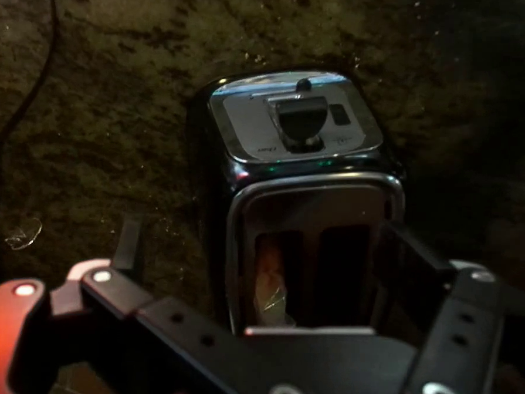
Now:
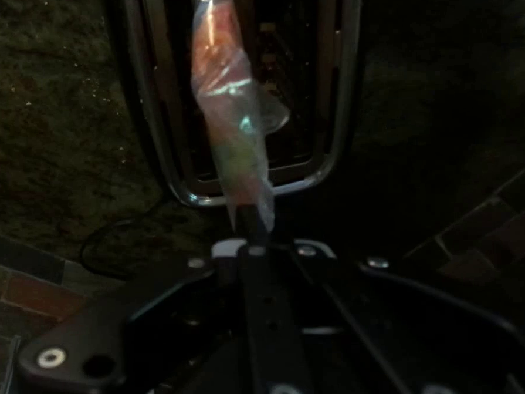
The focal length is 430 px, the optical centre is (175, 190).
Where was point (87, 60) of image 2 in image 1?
[165, 205]
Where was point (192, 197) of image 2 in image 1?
hidden
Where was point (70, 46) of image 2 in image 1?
[154, 195]
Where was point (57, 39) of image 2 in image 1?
[145, 190]
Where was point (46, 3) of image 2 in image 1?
[141, 166]
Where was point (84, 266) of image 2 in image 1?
hidden
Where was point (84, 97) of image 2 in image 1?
[158, 230]
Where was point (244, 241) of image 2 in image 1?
on the gripper
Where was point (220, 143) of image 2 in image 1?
moved
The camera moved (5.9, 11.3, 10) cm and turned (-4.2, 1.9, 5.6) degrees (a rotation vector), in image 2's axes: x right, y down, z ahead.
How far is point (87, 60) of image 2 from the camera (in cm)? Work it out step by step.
Same point in image 1: (165, 205)
Lens distortion: small
Corrected for the turn = (165, 205) rotated by (4.2, -1.9, -5.6) degrees = (151, 175)
Disparity in y = 175 - 60 = 115 px
Pixels from centre = 175 - 190 = -15 px
Depth = (focal length * move down - pixels from centre * move ahead) / disparity = (430 * 11.3 - (-15) * 10) / 115 = (4859 - (-150)) / 115 = 5009 / 115 = 43.6 cm
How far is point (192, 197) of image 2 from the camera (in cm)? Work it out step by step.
Same point in image 1: hidden, so can't triangulate
Depth ≈ 31.4 cm
